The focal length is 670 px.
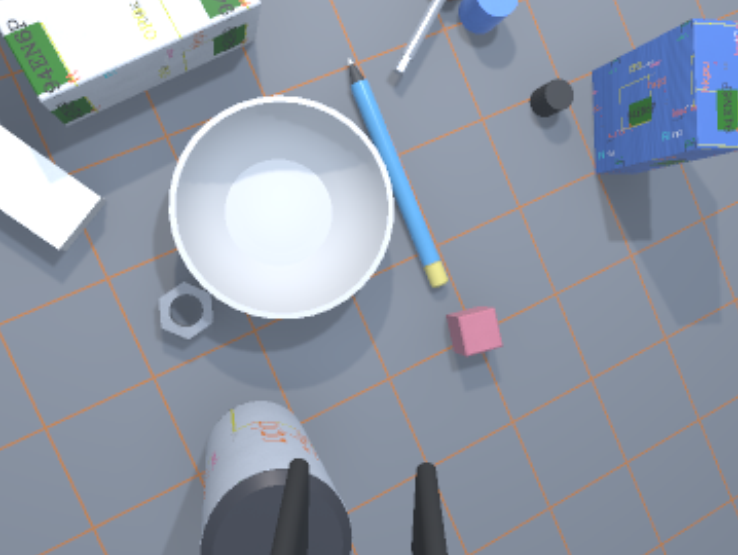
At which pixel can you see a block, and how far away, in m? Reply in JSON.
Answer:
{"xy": [3, 169], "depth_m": 0.323}

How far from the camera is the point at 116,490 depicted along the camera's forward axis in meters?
0.354

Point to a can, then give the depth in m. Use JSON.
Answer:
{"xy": [255, 502], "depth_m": 0.236}

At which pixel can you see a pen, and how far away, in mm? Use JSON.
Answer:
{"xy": [397, 175], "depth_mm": 373}

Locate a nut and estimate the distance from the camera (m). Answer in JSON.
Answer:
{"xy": [173, 323], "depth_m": 0.345}

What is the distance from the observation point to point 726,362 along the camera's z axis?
43.3cm

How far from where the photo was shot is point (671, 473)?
425 mm

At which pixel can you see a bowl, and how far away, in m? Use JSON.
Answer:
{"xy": [280, 206], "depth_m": 0.366}

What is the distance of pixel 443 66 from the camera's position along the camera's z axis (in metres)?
0.389

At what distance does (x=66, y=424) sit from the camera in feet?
1.142

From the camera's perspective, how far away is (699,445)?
43.0 centimetres

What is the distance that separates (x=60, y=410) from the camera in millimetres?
347

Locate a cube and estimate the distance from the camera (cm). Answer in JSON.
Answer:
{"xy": [473, 329], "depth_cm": 37.2}
